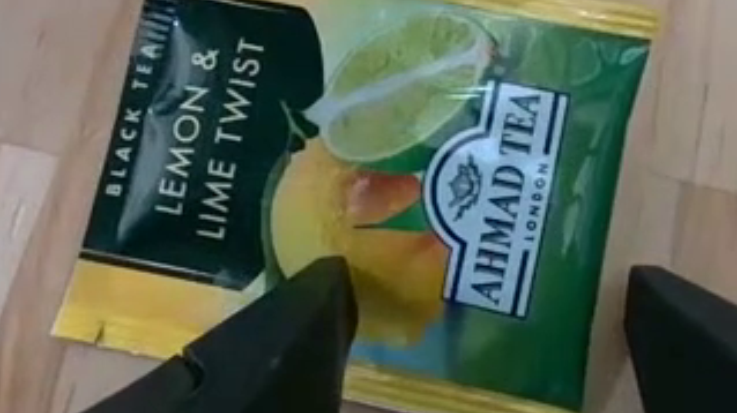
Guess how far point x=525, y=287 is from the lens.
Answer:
0.10 meters
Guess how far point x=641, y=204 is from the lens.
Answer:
0.11 meters
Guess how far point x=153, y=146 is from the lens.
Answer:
0.11 meters
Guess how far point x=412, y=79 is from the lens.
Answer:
0.11 meters
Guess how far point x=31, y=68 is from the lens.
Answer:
0.12 meters
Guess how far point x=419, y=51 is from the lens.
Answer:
0.11 meters
